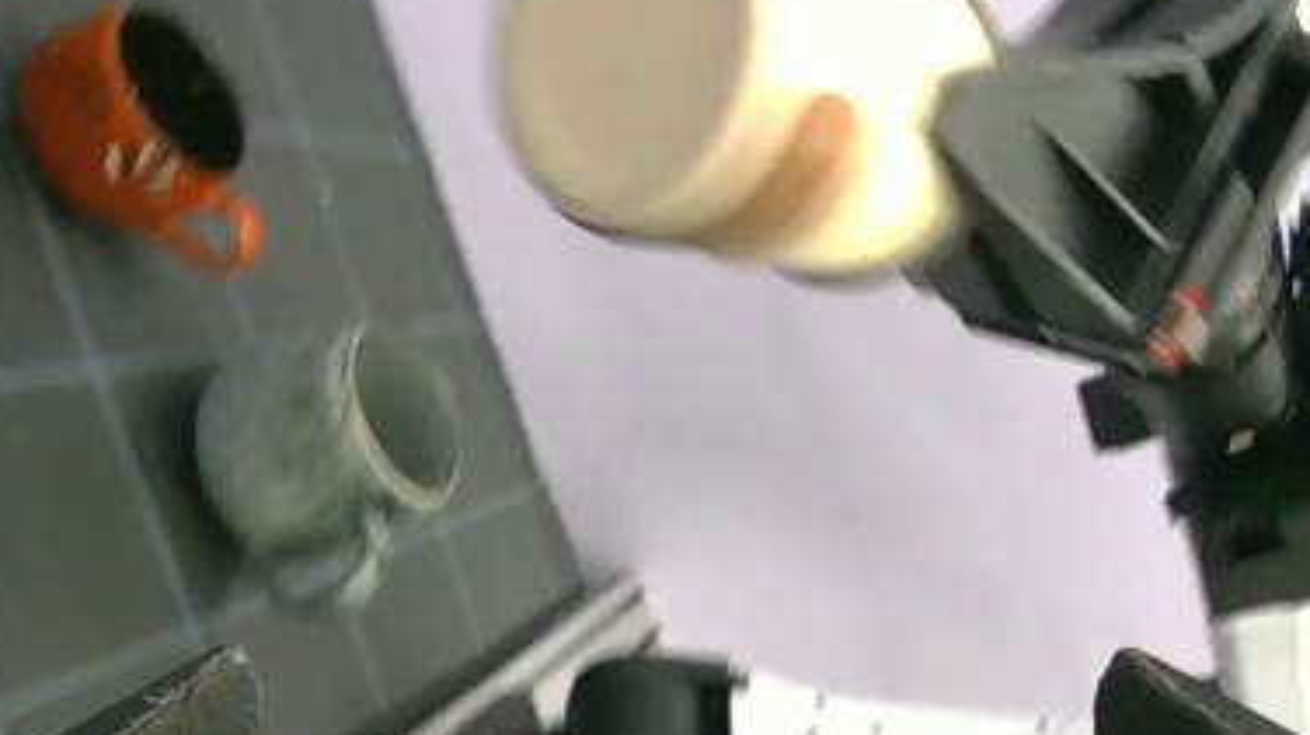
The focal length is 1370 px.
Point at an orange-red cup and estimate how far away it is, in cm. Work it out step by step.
Position in the image: (137, 116)
Edge pixels: (94, 13), (174, 255)
Size in pixels = sqrt((174 - 94)^2 + (255 - 13)^2) = 255 px
True size ≈ 9.8 cm
Depth = focal length * true size / size in pixels = 1370 * 9.8 / 255 = 52.7 cm
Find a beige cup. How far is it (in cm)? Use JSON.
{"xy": [719, 60], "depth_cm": 23.7}
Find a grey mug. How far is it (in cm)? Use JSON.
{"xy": [325, 437], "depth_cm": 52.4}
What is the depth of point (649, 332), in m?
0.89
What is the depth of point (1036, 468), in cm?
84.2
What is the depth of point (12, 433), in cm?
47.8
